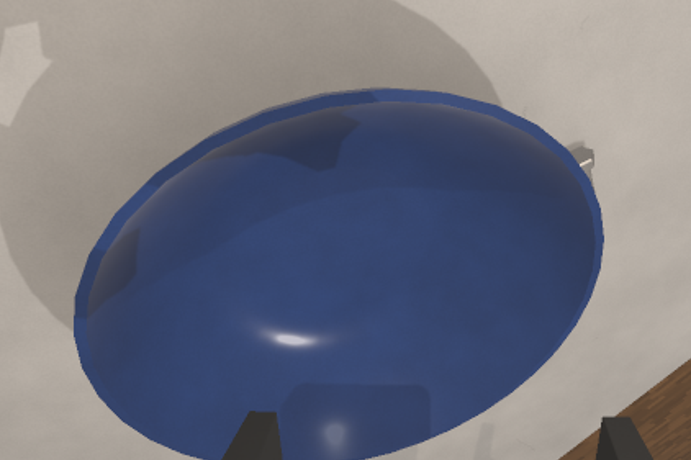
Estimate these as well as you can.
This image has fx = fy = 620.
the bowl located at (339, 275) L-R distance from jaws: 3.8 cm to the left
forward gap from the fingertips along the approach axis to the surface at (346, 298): 10.2 cm
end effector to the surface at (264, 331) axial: 9.2 cm
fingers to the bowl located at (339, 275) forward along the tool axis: 9.7 cm
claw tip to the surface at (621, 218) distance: 15.8 cm
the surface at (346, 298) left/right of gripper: left
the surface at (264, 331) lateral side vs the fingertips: left
